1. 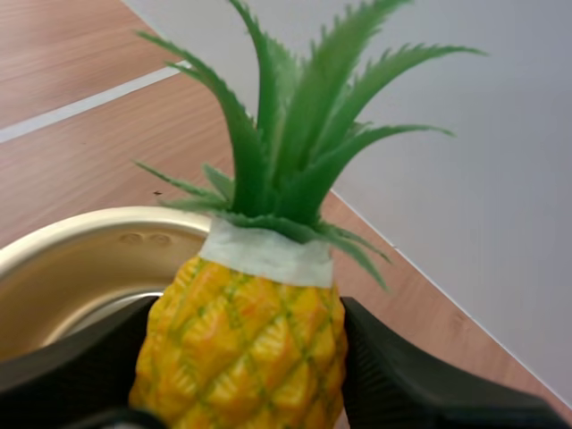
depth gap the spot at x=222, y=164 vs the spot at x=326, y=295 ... 20 cm
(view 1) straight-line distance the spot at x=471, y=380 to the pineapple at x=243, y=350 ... 5 cm
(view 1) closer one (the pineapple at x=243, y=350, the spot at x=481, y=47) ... the pineapple at x=243, y=350
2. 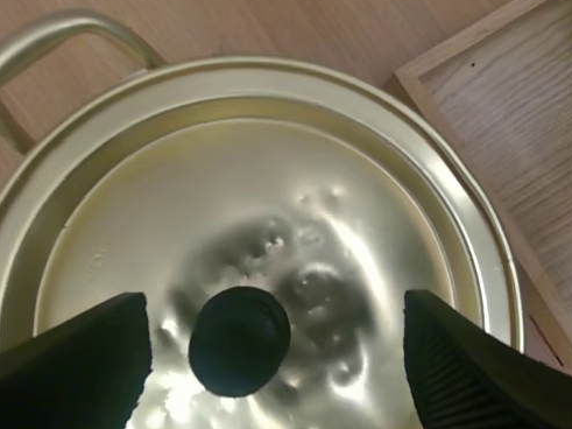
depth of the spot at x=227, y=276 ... 14 cm
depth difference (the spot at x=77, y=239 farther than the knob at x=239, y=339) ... 3 cm
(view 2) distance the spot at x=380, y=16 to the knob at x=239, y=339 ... 18 cm
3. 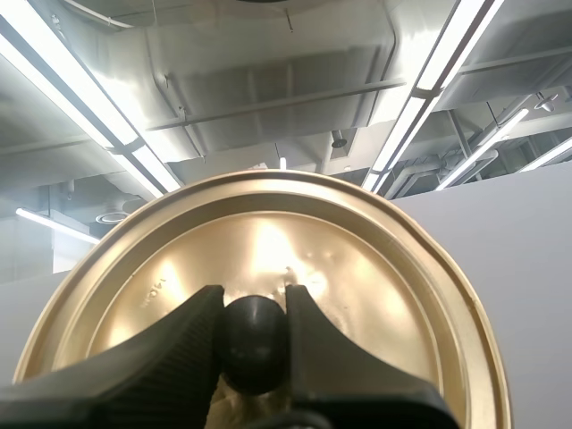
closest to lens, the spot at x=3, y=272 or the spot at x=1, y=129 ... the spot at x=1, y=129
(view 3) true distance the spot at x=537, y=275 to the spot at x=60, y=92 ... 194 cm
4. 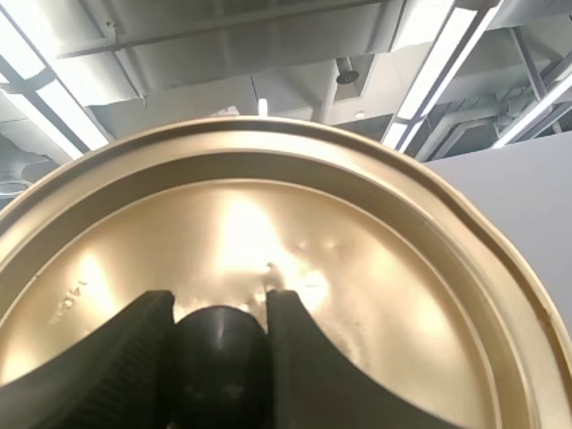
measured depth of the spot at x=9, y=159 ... 335 cm
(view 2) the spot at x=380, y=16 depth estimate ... 22 cm
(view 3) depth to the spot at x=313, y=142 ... 361 cm
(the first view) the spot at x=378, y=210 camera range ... 28 cm
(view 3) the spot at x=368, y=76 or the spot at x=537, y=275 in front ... the spot at x=537, y=275
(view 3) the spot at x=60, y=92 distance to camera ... 161 cm
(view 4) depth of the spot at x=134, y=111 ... 324 cm
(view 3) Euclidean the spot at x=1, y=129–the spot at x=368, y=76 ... 222 cm
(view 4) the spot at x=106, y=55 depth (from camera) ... 227 cm
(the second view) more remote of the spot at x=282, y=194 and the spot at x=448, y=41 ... the spot at x=448, y=41
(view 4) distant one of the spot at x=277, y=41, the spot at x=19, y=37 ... the spot at x=277, y=41
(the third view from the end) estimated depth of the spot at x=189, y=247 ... 14 cm
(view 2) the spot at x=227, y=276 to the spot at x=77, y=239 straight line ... 5 cm
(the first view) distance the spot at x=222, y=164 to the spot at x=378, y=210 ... 14 cm
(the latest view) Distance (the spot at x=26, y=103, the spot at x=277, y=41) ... 116 cm
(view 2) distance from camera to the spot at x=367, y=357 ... 14 cm
